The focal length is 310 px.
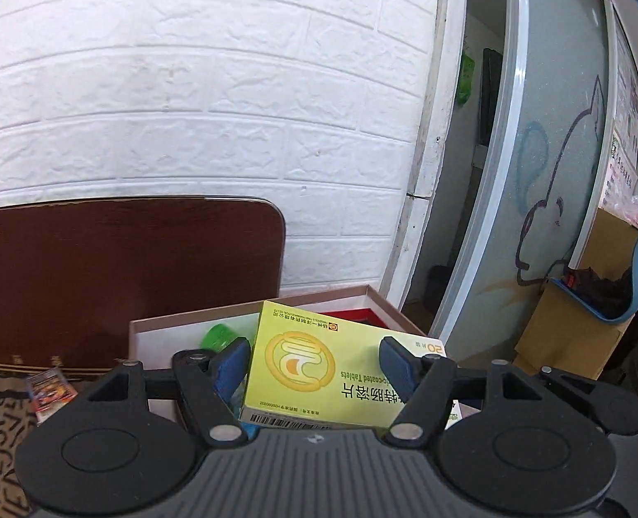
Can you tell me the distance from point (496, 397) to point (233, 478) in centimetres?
6.8

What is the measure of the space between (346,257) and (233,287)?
18.5 cm

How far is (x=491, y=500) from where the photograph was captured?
35 millimetres

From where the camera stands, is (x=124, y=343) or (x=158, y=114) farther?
(x=124, y=343)

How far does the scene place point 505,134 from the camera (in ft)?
1.446

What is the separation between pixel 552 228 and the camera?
709 millimetres

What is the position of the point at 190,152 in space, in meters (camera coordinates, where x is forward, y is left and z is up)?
(0.305, 0.142, 0.120)

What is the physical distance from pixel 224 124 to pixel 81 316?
0.282 meters

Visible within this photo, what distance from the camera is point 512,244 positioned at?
2.038ft

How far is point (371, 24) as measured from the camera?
1.032ft

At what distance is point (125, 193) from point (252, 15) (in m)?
0.248

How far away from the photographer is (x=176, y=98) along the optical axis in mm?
272

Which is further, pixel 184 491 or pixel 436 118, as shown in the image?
pixel 436 118

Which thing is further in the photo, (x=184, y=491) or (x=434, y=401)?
(x=434, y=401)

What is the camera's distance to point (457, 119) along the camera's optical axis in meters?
1.494

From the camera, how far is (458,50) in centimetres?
35.5

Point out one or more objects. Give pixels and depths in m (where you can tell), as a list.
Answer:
- brown carton (568, 332): 0.666 m
- open cardboard box (163, 340): 0.281 m
- dark brown glossy board (134, 278): 0.293 m
- white brick-textured wall (217, 113): 0.299 m
- small printed packet (49, 388)
- yellow-green medicine box (320, 369)

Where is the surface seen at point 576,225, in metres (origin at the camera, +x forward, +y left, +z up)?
(0.818, -0.936, 0.133)
